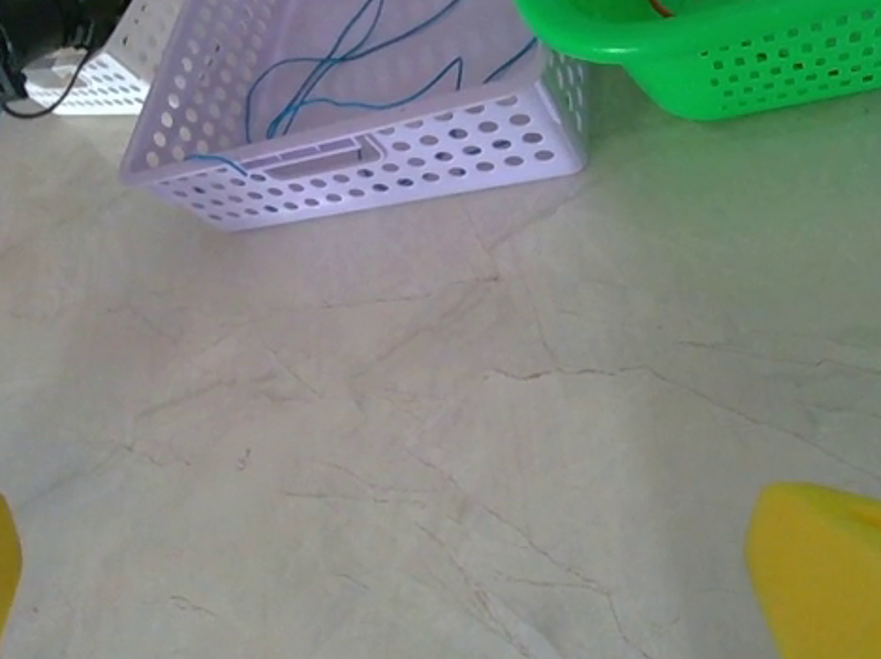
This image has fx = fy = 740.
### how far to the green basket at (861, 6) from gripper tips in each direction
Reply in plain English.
15.0 centimetres to the right, 4.0 centimetres up and 16.8 centimetres forward, gripper frame.

